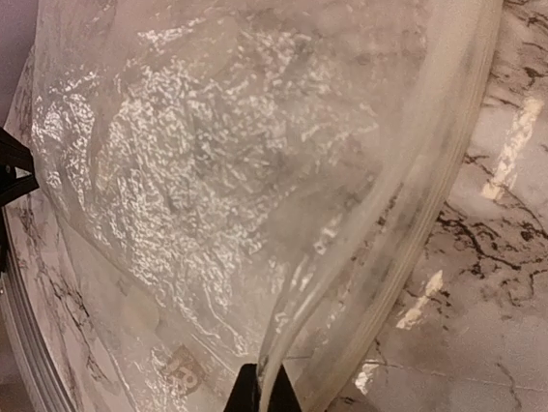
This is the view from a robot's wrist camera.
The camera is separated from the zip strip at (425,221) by 8.6 centimeters.
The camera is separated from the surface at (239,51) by 13.0 centimeters.
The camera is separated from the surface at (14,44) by 42.6 centimeters.
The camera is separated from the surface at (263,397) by 7.7 centimeters.
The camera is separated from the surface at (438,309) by 8.1 centimeters.
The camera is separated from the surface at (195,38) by 14.7 centimeters.
